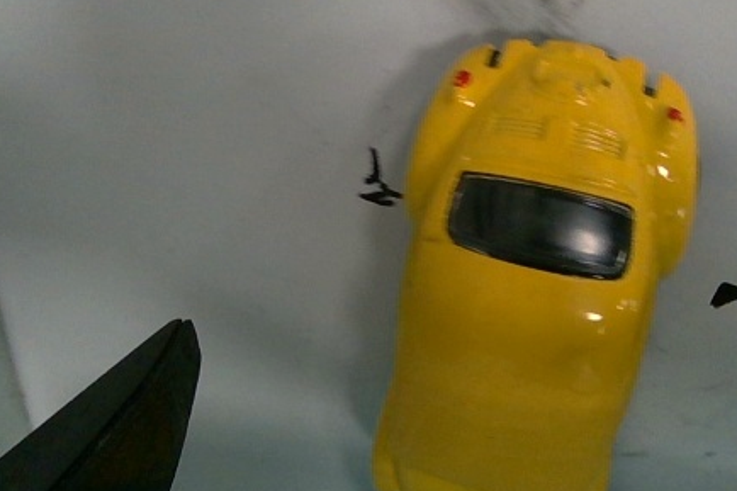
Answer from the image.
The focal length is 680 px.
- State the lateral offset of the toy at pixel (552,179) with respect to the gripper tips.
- Probably 12mm right.
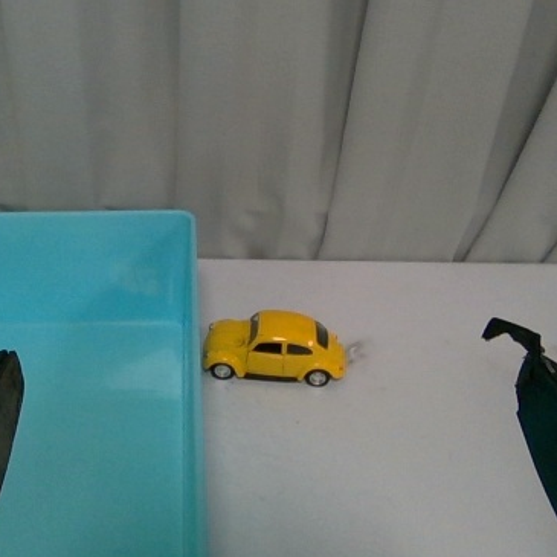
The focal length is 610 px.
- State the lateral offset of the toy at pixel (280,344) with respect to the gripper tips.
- Probably 46mm right.
